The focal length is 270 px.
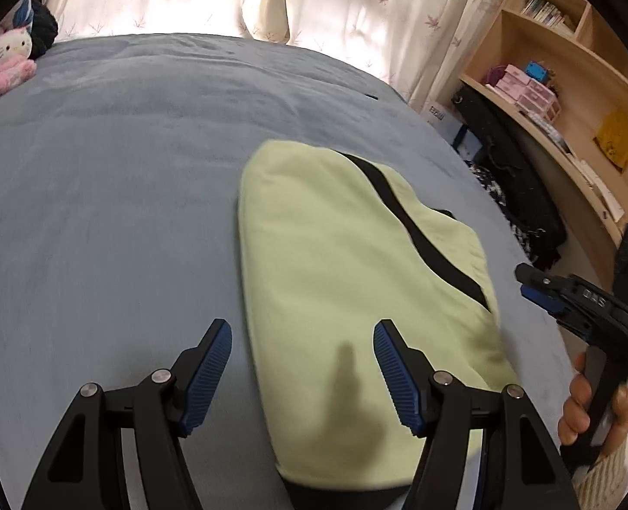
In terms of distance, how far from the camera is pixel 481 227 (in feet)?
1.478

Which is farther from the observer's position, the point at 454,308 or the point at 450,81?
the point at 450,81

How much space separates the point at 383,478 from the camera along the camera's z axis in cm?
11.8

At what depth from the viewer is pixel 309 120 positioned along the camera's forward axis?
43.0 cm

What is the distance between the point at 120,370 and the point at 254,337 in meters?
0.100

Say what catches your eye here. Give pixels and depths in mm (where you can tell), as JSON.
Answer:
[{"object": "blue-grey bed cover", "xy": [106, 222], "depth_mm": 187}, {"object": "wooden shelves", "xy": [561, 71]}, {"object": "pale green garment", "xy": [344, 292], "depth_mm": 185}]

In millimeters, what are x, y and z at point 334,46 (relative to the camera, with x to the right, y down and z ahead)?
(104, -901, 893)

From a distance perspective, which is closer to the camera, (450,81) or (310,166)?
(310,166)

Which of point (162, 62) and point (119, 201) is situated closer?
point (119, 201)

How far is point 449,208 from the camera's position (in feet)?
1.429

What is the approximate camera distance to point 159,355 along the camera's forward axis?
0.494ft

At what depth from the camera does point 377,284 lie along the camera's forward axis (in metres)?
0.199

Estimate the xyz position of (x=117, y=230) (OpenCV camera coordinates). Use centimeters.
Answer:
(-17.4, -2.2, 18.9)

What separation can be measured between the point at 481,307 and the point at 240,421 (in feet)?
0.821

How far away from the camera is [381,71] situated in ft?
3.243

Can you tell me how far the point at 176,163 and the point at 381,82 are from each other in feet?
3.076

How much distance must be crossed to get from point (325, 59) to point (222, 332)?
1027 mm

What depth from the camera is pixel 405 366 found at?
0.269 ft
